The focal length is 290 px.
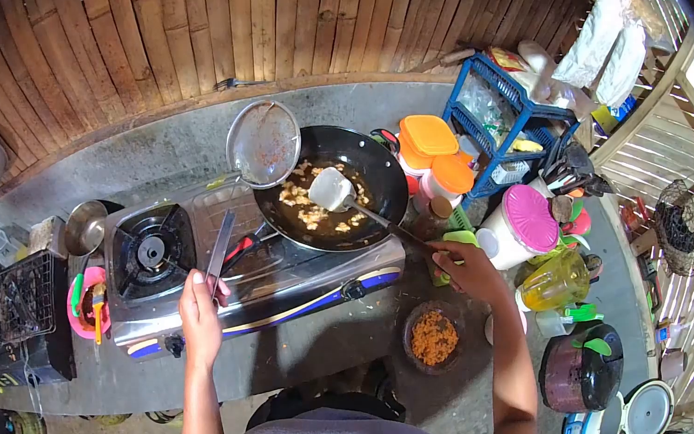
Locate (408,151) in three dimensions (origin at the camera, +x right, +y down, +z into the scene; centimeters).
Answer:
(17.9, -19.2, 80.8)

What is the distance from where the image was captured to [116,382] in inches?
18.15

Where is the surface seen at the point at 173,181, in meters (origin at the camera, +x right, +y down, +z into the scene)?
(-0.498, -0.116, 0.720)

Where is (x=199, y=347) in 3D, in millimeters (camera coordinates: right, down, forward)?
(-179, 158, 290)

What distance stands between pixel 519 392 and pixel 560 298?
47.0 cm

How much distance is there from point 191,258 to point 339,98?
534 millimetres

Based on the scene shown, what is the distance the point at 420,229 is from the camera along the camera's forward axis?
78.8cm

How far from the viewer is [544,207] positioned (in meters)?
0.716

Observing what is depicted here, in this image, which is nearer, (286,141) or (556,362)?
(286,141)

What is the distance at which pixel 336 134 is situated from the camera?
677mm

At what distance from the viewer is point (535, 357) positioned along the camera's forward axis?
70.3cm

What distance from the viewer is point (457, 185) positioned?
2.384 ft

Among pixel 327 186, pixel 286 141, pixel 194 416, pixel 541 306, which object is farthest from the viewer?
pixel 541 306

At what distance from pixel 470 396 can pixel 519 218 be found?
1.633 ft

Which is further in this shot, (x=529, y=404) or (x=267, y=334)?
(x=267, y=334)

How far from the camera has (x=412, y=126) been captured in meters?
0.776

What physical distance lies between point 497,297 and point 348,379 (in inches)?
40.49

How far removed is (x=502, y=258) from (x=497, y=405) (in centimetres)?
59.8

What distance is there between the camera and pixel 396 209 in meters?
0.592

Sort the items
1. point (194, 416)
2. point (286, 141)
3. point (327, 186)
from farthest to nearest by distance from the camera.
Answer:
1. point (327, 186)
2. point (286, 141)
3. point (194, 416)

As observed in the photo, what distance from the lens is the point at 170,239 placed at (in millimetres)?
576

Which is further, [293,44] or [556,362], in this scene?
[556,362]

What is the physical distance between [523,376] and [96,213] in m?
1.234
